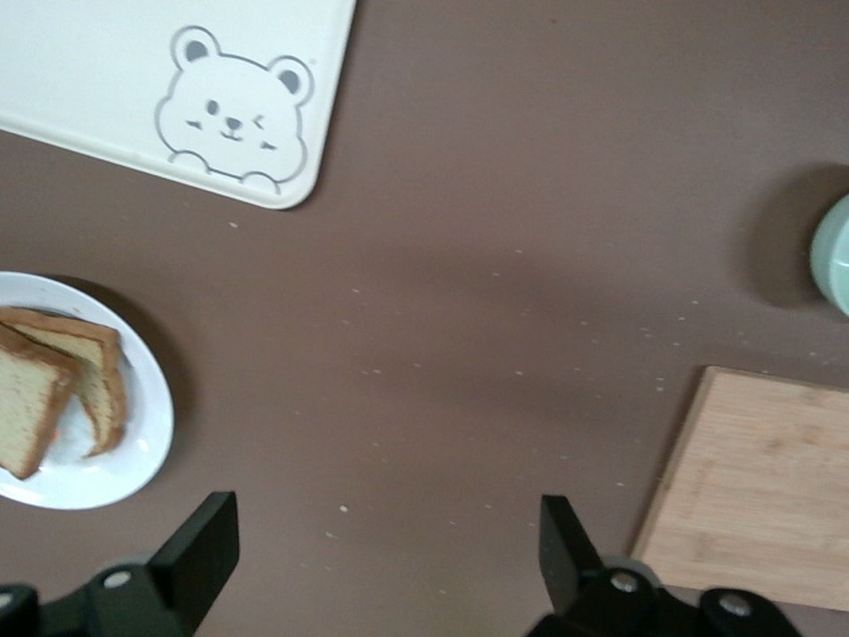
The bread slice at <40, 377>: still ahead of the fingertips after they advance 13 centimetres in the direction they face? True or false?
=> true
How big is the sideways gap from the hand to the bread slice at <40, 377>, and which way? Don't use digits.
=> twenty-nine centimetres left
